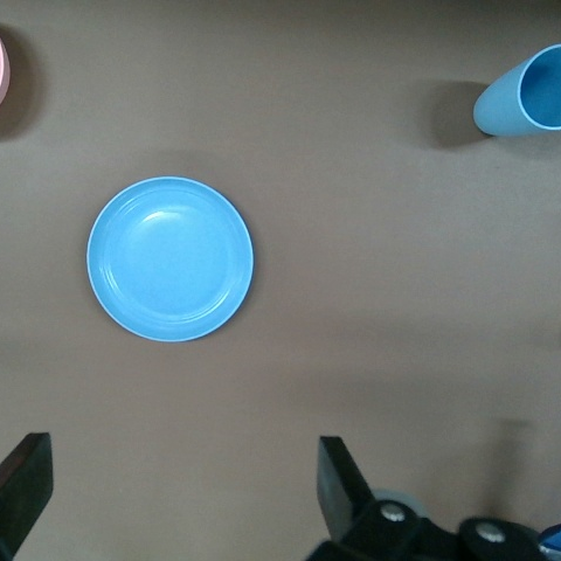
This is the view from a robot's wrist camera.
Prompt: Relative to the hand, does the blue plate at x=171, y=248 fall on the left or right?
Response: left

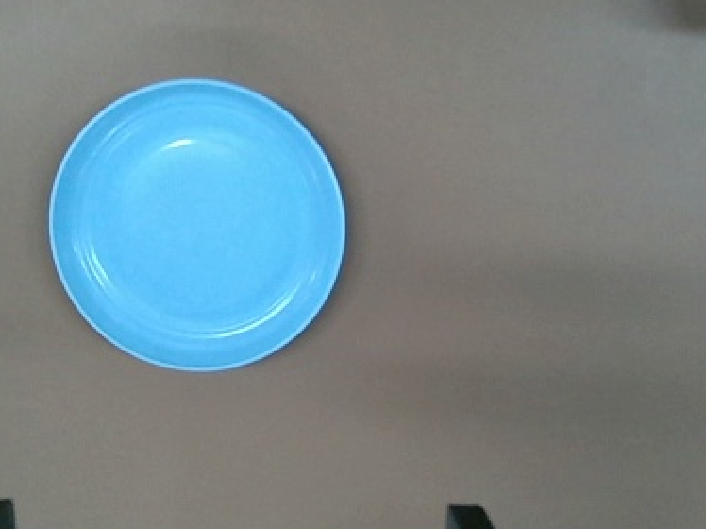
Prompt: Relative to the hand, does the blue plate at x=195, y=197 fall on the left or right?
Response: left

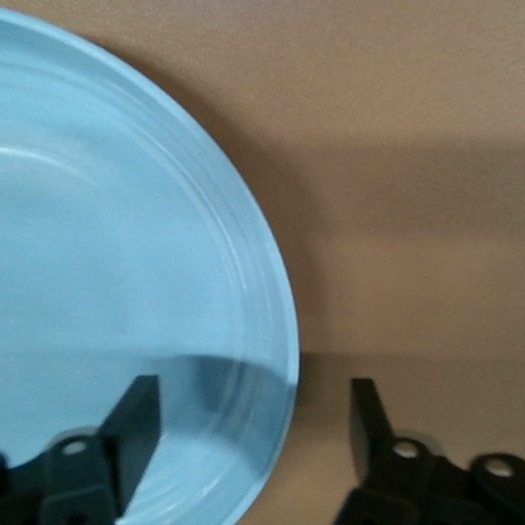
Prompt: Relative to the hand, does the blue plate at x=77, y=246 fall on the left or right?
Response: left

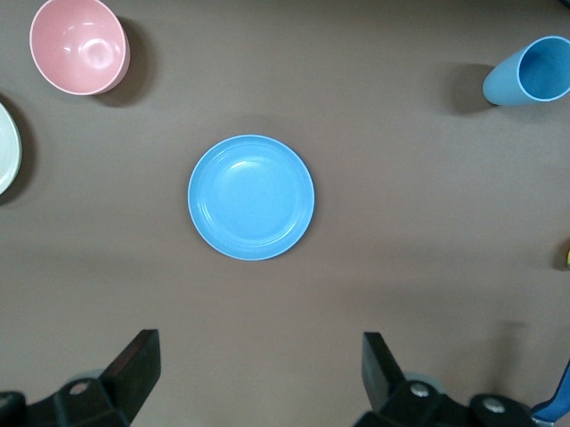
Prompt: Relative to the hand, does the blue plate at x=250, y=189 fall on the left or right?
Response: left

